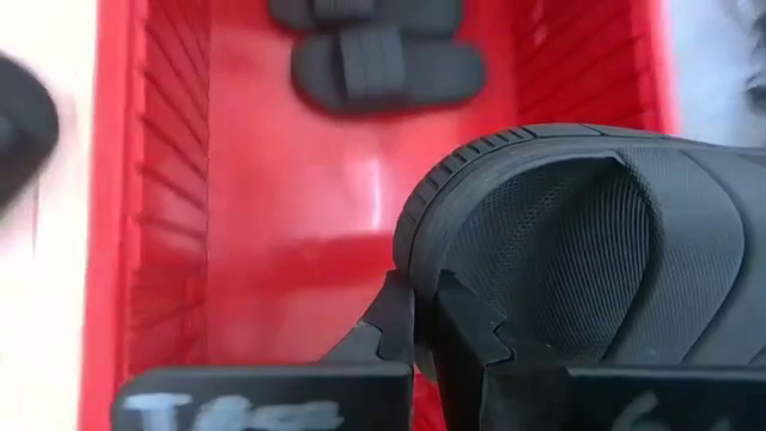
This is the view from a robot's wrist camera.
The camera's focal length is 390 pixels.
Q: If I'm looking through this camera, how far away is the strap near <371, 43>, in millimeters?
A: 432 mm
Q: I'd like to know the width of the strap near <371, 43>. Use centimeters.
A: 6.7 cm
